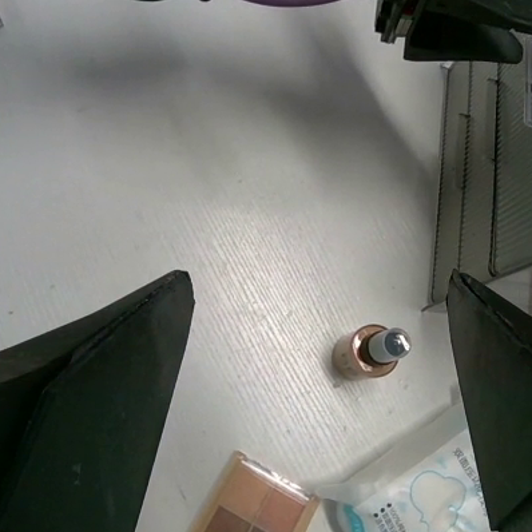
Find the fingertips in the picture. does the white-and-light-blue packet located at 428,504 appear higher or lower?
lower
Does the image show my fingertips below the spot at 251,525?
no
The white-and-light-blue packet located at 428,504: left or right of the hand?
right
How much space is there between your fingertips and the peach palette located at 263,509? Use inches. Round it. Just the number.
11
